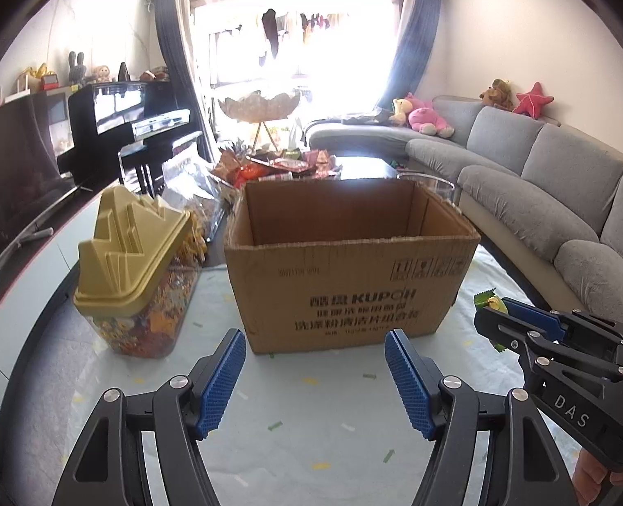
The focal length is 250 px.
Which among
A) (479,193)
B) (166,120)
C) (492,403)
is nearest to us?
(492,403)

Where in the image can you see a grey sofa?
[543,185]

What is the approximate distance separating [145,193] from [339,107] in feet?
10.652

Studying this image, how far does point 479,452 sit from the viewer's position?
14.8 cm

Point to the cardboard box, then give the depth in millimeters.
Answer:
(351, 284), 212 millimeters

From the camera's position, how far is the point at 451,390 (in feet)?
0.211

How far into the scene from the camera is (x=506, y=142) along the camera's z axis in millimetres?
1255

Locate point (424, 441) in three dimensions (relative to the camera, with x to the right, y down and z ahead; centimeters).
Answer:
(11.0, 18.1, 17.5)

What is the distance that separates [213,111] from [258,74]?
3.075 feet

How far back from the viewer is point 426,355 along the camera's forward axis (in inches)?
10.30

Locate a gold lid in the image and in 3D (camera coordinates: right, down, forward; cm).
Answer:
(133, 284), at (-18.7, 3.0, 21.5)

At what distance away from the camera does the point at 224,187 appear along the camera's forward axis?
1.389ft

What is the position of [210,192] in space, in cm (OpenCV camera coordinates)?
(-22.7, -13.8, 52.6)

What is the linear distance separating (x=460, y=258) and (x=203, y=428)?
0.234 m

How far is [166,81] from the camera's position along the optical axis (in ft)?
5.911

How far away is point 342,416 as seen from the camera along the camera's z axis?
208mm

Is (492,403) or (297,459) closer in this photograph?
(492,403)

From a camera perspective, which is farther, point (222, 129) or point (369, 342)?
point (222, 129)

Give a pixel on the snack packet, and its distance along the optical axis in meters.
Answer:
(488, 302), 0.135 meters

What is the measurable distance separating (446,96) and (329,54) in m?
1.769

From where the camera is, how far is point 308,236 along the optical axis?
34.7 centimetres
